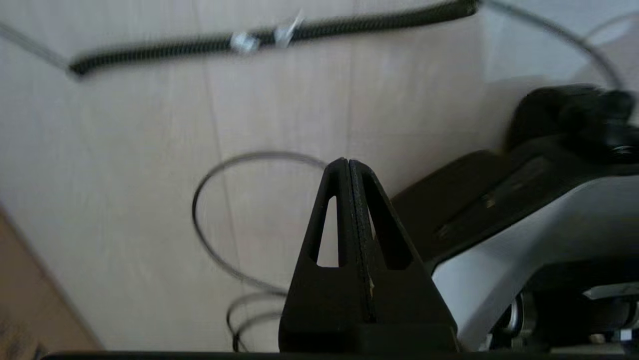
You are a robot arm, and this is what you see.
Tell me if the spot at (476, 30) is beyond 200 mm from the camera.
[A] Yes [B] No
A

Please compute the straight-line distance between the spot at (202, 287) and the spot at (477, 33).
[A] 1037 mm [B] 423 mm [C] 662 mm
C

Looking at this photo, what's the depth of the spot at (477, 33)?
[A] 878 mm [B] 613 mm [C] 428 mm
C

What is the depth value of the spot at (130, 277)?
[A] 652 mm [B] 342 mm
A

